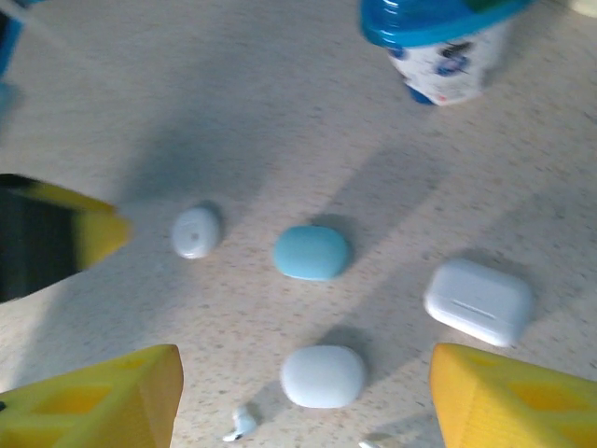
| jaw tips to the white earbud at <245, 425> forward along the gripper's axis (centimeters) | 11 |
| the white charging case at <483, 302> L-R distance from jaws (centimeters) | right 11 |
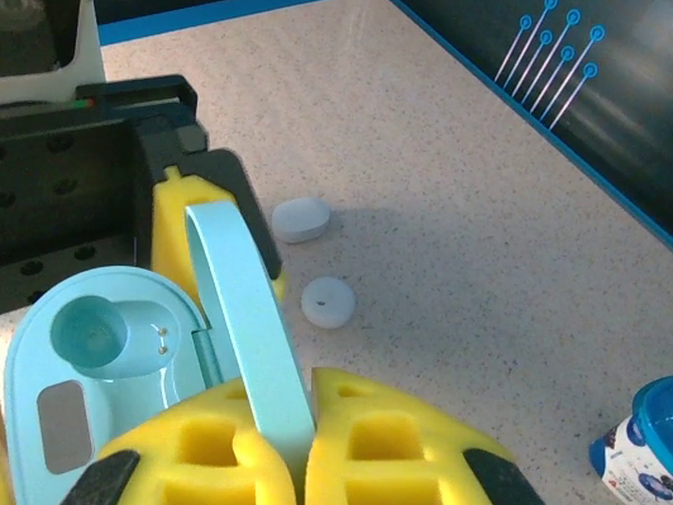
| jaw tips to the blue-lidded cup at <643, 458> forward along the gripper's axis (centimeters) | 16 |
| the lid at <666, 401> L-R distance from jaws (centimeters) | right 25 |
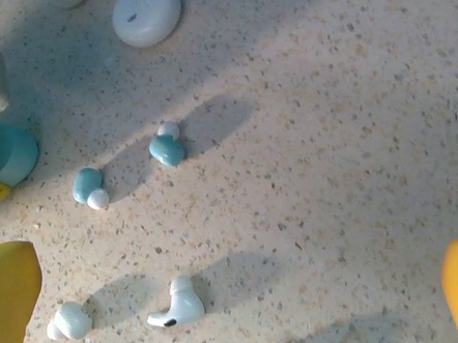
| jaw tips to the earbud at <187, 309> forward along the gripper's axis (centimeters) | 6 |
